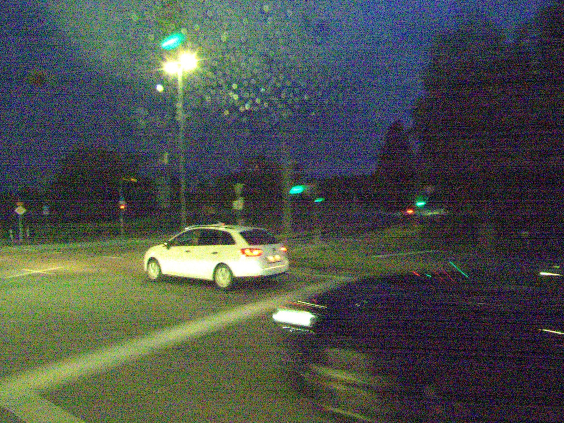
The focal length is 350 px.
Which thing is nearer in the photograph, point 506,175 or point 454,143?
point 506,175

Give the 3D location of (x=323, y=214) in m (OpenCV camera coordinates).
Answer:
(8.88, 0.64, 72.65)

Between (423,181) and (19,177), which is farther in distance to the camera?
(19,177)

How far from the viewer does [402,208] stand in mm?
33509

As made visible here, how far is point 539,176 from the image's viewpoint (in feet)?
56.7

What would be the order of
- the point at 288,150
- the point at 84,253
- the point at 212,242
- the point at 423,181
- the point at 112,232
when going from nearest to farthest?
the point at 212,242
the point at 288,150
the point at 84,253
the point at 423,181
the point at 112,232

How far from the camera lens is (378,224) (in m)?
45.9

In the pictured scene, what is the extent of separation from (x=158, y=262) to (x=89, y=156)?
1725 inches

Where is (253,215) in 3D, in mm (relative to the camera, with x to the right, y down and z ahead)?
(-4521, 579, 55786)

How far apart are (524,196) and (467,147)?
4.74 meters

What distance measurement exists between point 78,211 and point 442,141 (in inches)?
1763

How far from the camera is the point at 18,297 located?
24.3ft

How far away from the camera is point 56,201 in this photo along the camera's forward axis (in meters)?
48.4

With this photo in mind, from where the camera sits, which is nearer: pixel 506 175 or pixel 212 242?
pixel 212 242

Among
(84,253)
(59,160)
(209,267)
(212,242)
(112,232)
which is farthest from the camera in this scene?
(59,160)

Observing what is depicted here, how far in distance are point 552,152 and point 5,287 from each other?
21.2 meters

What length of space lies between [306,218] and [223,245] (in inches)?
2074

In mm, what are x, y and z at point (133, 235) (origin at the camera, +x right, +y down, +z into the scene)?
(-13802, 2186, 33018)

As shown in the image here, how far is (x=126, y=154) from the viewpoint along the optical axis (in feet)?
166

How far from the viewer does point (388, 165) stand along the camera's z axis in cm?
3218

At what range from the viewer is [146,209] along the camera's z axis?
50084 mm

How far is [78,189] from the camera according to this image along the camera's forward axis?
46335 millimetres

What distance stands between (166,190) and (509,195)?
3114cm
